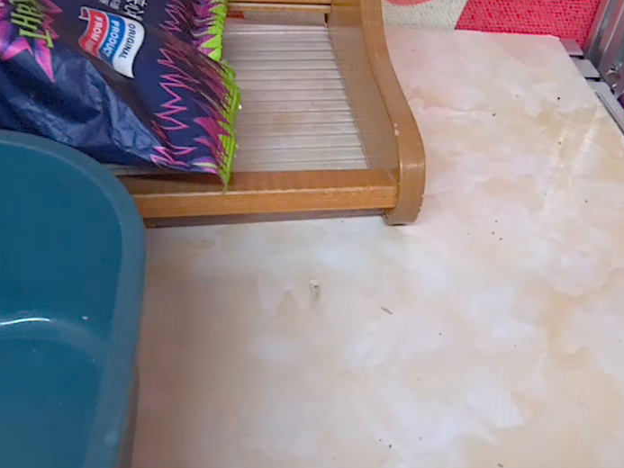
larger camera distance the point at (610,97) or the point at (254,224): The point at (610,97)
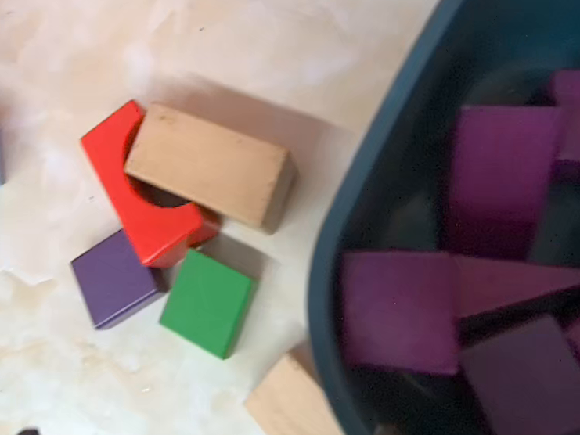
larger camera distance the point at (129,307) or the point at (76,12): The point at (76,12)
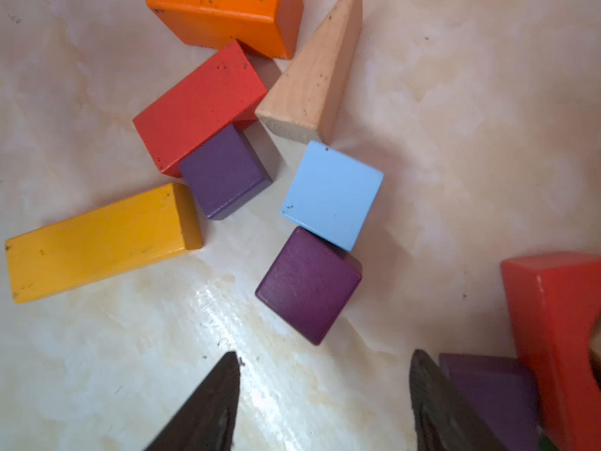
larger camera distance the point at (336,225) or the point at (316,389): The point at (316,389)
